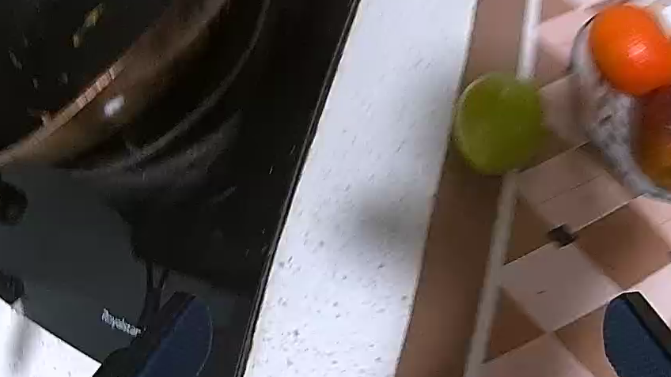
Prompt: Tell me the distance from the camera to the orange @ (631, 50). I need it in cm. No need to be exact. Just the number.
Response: 26

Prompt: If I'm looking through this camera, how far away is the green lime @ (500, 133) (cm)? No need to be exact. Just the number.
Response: 27

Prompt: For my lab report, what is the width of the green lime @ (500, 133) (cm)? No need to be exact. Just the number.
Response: 5

